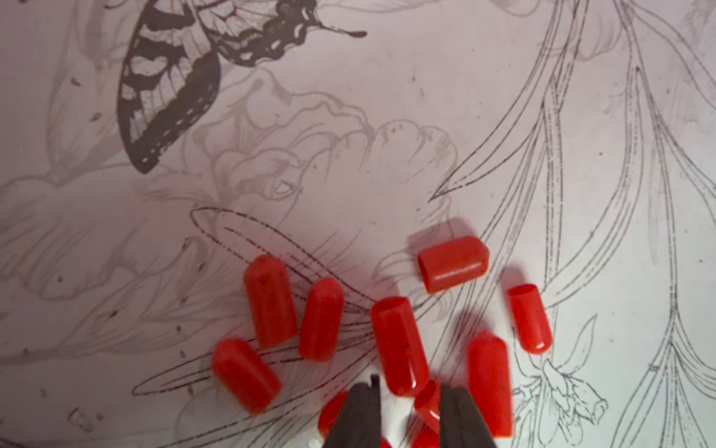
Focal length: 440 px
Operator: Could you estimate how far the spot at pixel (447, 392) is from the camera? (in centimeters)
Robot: Around 9.9 centimeters
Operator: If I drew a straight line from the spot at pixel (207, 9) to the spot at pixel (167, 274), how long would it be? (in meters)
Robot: Around 0.062 meters
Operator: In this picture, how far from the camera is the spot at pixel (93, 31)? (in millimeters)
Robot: Around 109 millimeters
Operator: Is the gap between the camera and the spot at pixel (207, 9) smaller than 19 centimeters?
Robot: Yes
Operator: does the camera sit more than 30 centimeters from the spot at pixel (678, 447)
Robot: No
